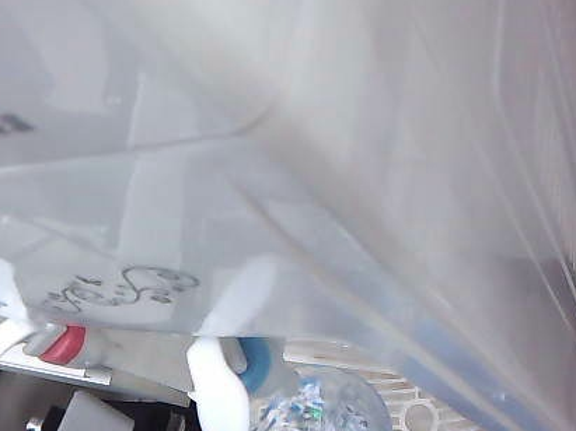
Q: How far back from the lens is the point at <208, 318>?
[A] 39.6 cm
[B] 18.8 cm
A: B
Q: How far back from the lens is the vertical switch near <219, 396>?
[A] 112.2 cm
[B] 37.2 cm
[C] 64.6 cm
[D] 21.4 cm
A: D
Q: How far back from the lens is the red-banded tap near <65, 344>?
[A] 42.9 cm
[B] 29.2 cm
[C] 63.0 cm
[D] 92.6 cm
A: B
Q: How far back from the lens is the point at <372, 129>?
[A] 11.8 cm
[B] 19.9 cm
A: A
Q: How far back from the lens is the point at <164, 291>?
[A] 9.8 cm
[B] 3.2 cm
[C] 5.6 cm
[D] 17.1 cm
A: D
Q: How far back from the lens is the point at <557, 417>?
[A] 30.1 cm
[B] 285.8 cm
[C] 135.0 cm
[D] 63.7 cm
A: A
